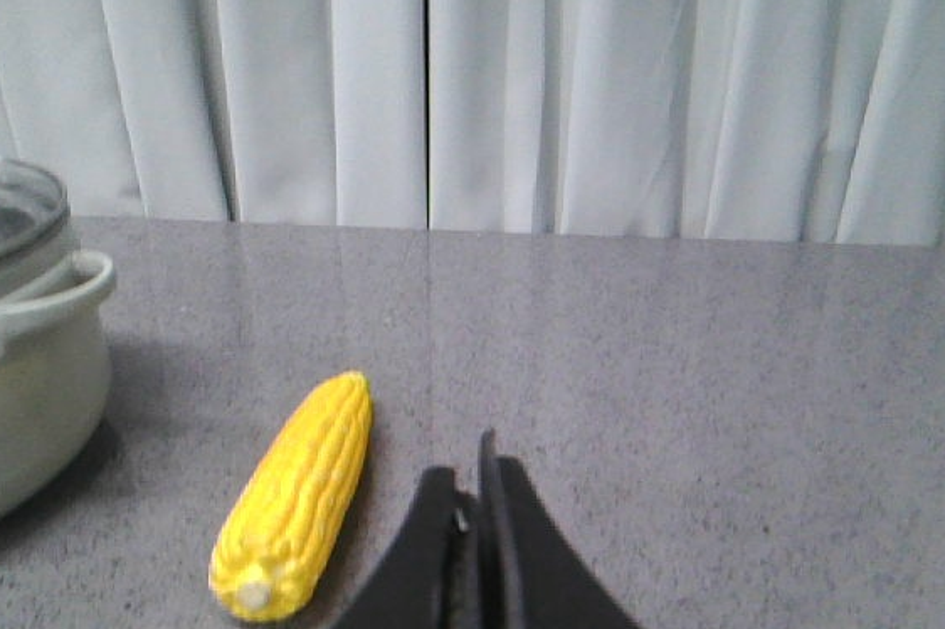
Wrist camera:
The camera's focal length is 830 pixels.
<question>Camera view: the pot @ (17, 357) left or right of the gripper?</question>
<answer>left</answer>
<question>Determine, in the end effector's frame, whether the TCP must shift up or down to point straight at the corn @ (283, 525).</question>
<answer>down</answer>
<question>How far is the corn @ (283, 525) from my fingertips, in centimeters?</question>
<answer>25.2</answer>
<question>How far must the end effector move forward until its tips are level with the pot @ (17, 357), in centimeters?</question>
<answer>24.8</answer>
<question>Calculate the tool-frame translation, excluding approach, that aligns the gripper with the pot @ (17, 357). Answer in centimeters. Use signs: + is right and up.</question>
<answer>-20.6, -8.7</answer>
